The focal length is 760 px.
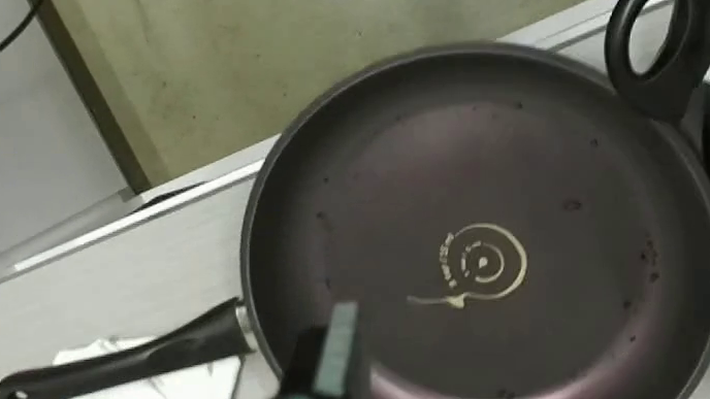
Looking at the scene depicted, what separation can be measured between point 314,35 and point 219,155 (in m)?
0.317

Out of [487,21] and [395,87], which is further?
[487,21]

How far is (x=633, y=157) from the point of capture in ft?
1.553

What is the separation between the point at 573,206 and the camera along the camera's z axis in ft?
1.631

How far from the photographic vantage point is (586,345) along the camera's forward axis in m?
0.520

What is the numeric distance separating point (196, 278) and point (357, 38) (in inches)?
36.32

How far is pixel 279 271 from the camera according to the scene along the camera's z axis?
1.739ft

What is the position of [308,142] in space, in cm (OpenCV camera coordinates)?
(-2.9, -3.6, 49.1)

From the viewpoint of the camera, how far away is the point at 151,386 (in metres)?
0.607

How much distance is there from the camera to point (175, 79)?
1.543 meters

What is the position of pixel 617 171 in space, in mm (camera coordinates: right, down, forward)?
(172, -18, 483)

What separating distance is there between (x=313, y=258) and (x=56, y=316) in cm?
23.2

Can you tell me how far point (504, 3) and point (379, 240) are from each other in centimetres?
93.0

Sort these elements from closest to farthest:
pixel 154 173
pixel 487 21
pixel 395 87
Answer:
pixel 395 87 < pixel 487 21 < pixel 154 173

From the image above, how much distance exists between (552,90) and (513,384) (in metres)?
0.219

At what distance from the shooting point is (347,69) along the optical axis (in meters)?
1.450

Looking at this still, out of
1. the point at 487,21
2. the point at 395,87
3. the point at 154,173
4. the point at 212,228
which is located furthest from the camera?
the point at 154,173

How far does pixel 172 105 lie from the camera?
1561mm

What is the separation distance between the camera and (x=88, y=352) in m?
0.626

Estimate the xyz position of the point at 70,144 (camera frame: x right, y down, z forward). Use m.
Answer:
(-0.502, -0.095, 1.417)

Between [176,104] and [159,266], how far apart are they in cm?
101.3

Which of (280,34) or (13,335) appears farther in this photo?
(280,34)

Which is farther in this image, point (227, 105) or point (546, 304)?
point (227, 105)
